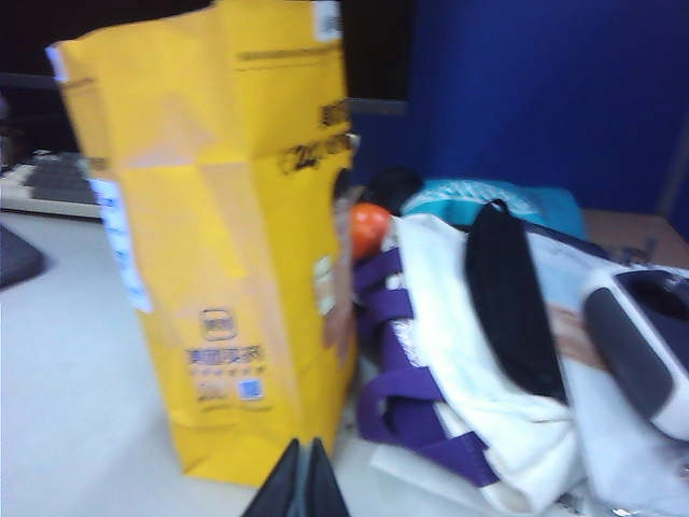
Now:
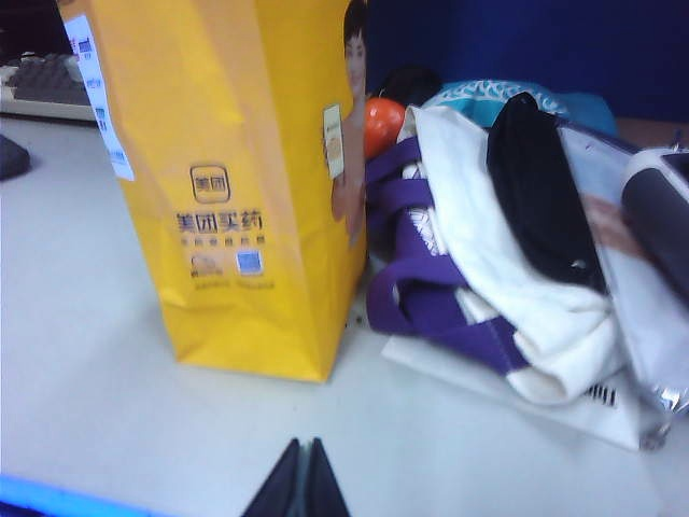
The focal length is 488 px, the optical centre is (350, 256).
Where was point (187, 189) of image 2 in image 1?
[198, 328]
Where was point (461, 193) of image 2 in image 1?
[440, 304]
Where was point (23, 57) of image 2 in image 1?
[38, 156]
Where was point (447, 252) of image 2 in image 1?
[427, 365]
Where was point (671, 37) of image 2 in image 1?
[631, 140]
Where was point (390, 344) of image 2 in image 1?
[379, 452]
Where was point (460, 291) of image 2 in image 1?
[438, 404]
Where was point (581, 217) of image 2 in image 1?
[545, 329]
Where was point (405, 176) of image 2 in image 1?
[388, 287]
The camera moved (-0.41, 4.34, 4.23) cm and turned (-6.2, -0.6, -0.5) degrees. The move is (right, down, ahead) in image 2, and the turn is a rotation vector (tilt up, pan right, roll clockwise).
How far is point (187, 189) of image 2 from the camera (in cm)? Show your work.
In image 1: (198, 328)
Lens distortion: small
Without the rotation = (198, 328) rotated by (6.2, 0.6, 0.5) degrees = (205, 273)
Parallax in y = 273 - 189 = 84 px
Pixels from centre = 273 - 256 = 17 px
Depth = (focal length * move down - pixels from centre * move ahead) / parallax = (488 * 4.34 - 17 * 4.23) / 84 = (2117.92 - 71.91) / 84 = 2046.01 / 84 = 24.4 cm
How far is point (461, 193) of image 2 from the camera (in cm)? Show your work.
In image 1: (440, 304)
Lens distortion: small
Without the rotation = (440, 304) rotated by (6.2, 0.6, 0.5) degrees = (445, 252)
Parallax in y = 252 - 193 = 59 px
Pixels from centre = 252 - 256 = -4 px
Depth = (focal length * move down - pixels from centre * move ahead) / parallax = (488 * 4.34 - (-4) * 4.23) / 59 = (2117.92 - (-16.92)) / 59 = 2134.84 / 59 = 36.2 cm
